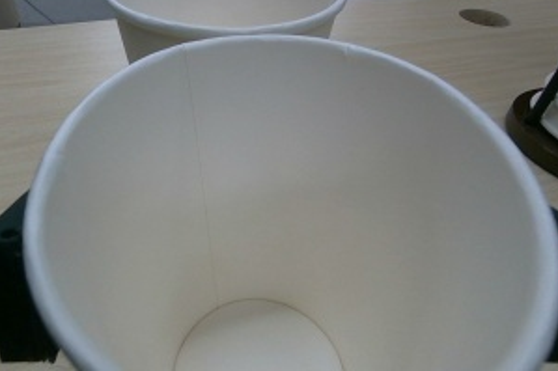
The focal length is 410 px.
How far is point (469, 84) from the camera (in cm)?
31.2
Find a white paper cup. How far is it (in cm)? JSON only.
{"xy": [282, 232], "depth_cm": 13.3}
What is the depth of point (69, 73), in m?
0.313
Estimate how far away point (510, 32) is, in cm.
39.2
